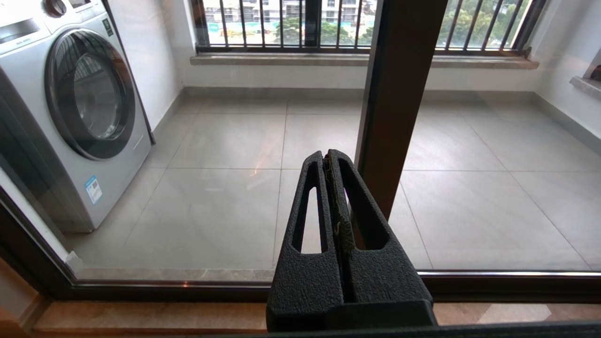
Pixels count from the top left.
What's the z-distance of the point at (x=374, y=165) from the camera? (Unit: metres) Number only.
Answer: 0.62
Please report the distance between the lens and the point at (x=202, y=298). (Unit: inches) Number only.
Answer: 40
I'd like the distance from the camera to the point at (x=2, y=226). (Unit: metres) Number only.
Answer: 0.81
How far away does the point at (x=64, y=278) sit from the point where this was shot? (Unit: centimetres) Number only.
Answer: 100
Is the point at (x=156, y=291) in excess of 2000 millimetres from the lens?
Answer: Nope.
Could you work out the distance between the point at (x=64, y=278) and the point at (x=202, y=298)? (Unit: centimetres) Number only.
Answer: 46
